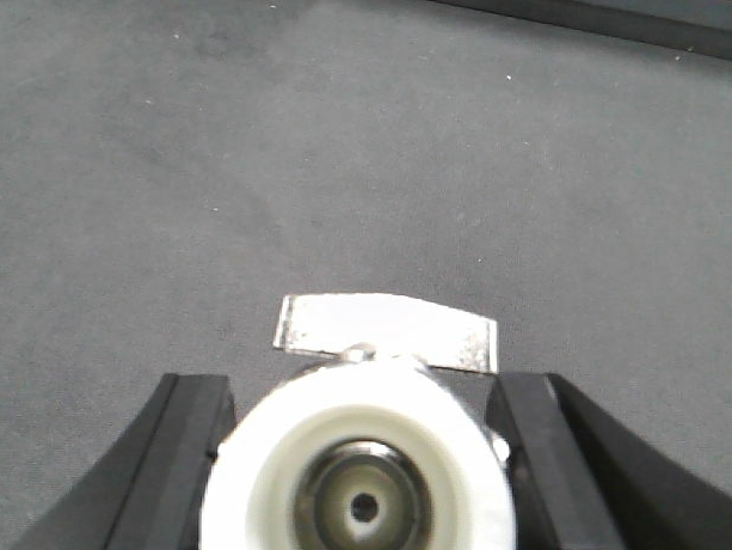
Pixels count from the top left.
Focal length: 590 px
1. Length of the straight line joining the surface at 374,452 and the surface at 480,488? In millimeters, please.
18
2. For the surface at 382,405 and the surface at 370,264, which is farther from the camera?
surface at 370,264
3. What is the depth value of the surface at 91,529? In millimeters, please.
75
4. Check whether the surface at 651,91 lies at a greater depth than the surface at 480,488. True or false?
true
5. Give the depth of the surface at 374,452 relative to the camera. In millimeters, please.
100
